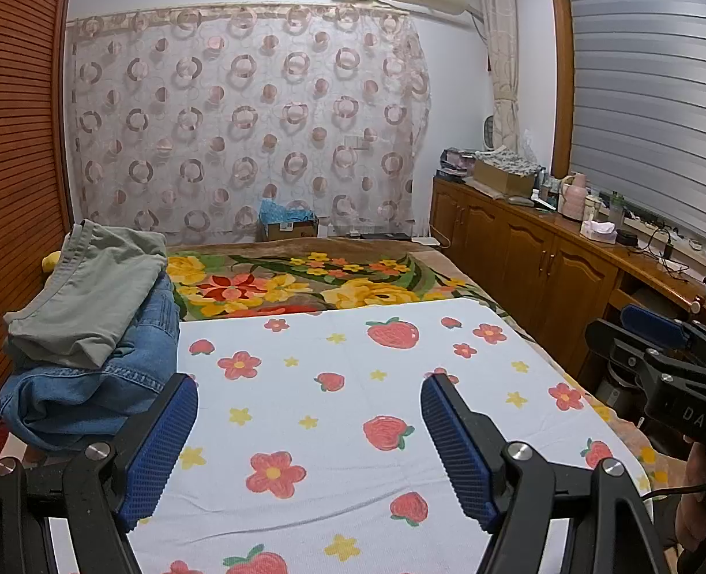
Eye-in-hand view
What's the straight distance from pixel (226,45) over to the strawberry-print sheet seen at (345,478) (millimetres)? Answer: 2155 millimetres.
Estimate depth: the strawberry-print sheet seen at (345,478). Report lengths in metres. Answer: 0.293 metres.
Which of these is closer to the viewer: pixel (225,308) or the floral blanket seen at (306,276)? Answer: Pixel (225,308).
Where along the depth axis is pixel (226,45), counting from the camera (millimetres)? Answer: 1619 millimetres.
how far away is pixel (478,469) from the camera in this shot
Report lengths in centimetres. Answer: 7.3 centimetres.
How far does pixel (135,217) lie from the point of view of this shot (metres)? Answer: 1.875 metres.
